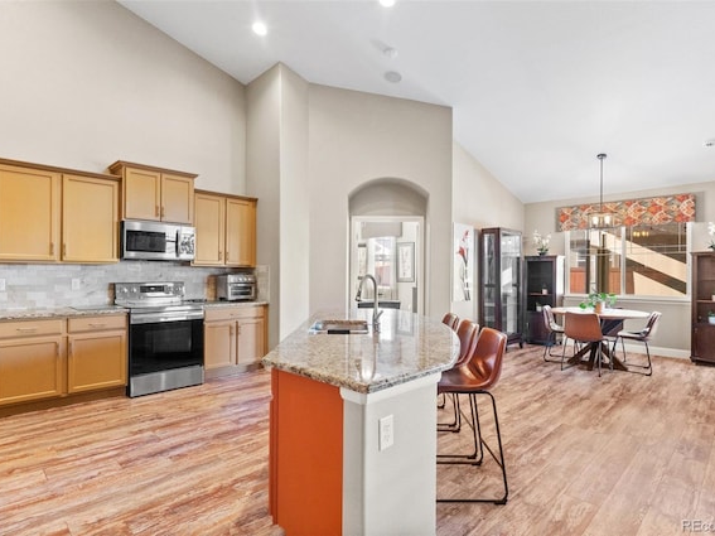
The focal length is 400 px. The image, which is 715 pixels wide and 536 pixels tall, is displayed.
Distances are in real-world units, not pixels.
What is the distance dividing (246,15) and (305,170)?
69.5 inches

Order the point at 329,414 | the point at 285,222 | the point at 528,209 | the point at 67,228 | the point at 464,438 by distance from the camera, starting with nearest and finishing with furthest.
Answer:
the point at 329,414, the point at 464,438, the point at 67,228, the point at 285,222, the point at 528,209

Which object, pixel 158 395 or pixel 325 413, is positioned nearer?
pixel 325 413

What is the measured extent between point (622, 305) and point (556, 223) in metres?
1.78

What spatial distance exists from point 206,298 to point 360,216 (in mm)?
2322

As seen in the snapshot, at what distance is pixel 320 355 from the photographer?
178 centimetres

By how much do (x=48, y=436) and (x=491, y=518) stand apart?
3.17m

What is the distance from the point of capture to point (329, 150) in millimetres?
5264

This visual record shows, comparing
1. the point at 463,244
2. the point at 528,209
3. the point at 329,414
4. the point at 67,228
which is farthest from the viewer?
the point at 528,209

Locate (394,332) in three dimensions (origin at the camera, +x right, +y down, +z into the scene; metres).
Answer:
(0.23, 0.40, 2.44)

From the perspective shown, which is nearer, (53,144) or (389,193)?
(53,144)

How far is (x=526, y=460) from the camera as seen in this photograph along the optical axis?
8.75 ft

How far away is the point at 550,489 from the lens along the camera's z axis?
2312 millimetres

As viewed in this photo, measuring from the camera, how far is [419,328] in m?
2.58

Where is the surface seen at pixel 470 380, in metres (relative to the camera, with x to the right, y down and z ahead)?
(0.66, 0.65, 2.31)

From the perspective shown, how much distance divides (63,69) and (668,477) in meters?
6.11

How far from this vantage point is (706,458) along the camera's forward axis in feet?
8.92

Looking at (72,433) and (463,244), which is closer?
(72,433)

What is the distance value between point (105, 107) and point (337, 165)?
2.66m

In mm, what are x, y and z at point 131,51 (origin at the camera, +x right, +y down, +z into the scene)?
(-2531, -2432, 4470)

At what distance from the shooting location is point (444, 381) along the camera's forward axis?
7.58ft

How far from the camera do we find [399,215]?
18.5 feet

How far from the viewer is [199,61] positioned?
5026 mm
